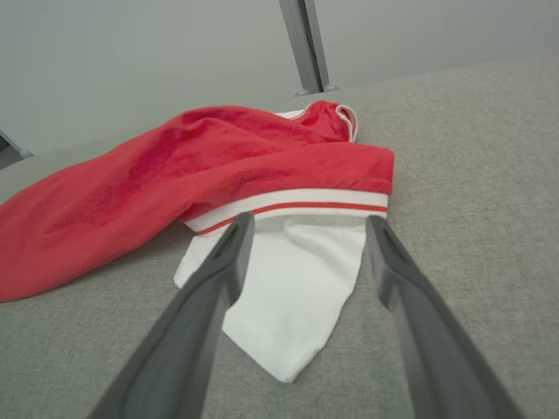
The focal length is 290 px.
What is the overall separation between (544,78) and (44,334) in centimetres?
50.0

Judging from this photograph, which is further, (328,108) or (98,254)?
(328,108)

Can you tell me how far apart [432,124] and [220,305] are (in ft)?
0.830

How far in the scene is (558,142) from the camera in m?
0.190

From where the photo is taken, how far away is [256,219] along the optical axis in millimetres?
196

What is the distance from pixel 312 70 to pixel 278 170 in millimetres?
536

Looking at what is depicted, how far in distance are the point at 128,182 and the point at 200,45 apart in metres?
0.522

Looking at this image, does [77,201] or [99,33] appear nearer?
[77,201]

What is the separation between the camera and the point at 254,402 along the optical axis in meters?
0.149

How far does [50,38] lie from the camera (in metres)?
0.711

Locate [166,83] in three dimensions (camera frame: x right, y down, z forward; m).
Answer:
(-0.279, -0.315, 0.738)

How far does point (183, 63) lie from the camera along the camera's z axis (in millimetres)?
689

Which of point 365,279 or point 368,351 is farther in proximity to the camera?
point 365,279

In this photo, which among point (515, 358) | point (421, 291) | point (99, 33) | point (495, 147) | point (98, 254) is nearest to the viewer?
point (421, 291)

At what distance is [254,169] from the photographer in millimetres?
199

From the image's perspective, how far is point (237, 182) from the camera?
0.662ft

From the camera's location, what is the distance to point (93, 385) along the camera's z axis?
0.187 meters

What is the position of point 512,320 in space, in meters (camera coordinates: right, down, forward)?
(0.118, 0.057, 0.130)

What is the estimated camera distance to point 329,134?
0.258 meters

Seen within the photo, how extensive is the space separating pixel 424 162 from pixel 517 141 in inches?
3.01

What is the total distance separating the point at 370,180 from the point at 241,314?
4.50 inches

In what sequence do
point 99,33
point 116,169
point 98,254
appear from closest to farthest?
point 98,254 < point 116,169 < point 99,33

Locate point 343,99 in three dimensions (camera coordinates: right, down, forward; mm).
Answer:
(77, -134, 339)
